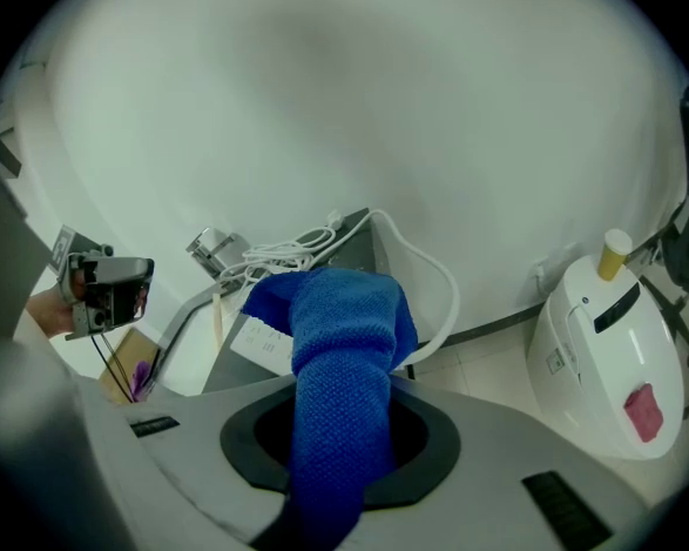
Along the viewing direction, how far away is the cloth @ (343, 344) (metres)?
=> 0.071 m
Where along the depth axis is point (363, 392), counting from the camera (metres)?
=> 0.059 m
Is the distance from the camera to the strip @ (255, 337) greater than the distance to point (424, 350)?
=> yes
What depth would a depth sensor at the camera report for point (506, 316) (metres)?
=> 0.712 m
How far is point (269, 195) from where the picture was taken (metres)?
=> 0.437 m
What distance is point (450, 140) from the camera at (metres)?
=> 0.329 m
